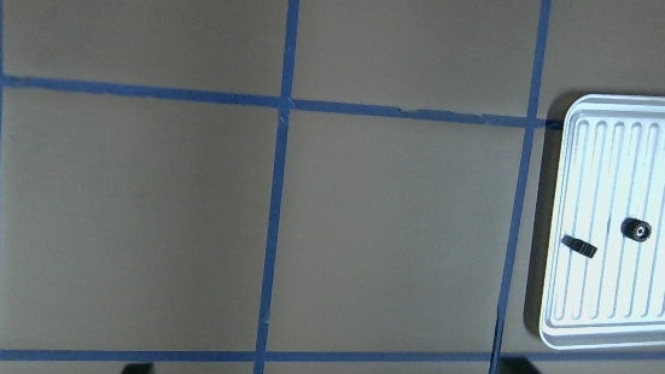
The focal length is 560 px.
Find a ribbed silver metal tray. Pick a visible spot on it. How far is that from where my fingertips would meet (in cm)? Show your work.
Where the fingertips would meet: at (322, 373), depth ≈ 16.0 cm
Ribbed silver metal tray: at (605, 298), depth ≈ 58.2 cm
Ahead = object depth − fingertip depth = 58.2 − 16.0 = 42.2 cm
Right of the fingertips ≈ 32.5 cm
Down from the fingertips ≈ 7.5 cm
Total distance = √(ahead² + right² + down²) = √(42.2² + 32.5² + 7.5²) = 53.8 cm
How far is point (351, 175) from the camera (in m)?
0.52
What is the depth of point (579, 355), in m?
0.59
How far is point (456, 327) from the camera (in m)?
0.56
